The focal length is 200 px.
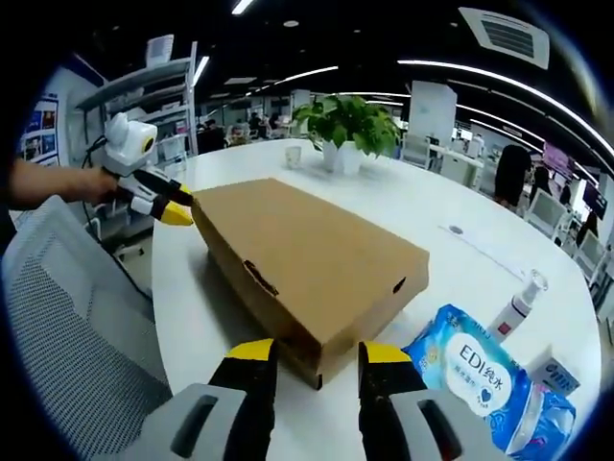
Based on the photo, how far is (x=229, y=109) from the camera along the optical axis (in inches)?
199.47

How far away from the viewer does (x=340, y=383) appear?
16.4 cm

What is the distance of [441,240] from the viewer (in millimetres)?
372

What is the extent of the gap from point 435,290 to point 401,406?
259 millimetres

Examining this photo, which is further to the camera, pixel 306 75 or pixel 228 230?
pixel 306 75

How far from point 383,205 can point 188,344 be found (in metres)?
0.500

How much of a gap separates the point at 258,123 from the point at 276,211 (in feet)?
21.813

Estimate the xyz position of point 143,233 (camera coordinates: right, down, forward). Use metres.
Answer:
(-2.058, -0.151, 1.776)

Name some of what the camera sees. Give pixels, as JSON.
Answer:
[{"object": "blue wipes pack", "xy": [480, 379]}]

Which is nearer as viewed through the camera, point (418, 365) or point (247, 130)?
point (418, 365)

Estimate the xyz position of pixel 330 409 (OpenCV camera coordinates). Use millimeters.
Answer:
(13, 149, 142)

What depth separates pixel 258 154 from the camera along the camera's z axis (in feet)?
3.433

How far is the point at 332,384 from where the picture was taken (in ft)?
0.537

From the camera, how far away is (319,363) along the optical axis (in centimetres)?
10.2

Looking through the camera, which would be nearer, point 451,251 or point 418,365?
point 418,365

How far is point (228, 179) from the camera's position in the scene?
65.5 cm

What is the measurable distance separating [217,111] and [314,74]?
3285 mm

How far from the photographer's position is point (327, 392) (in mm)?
157
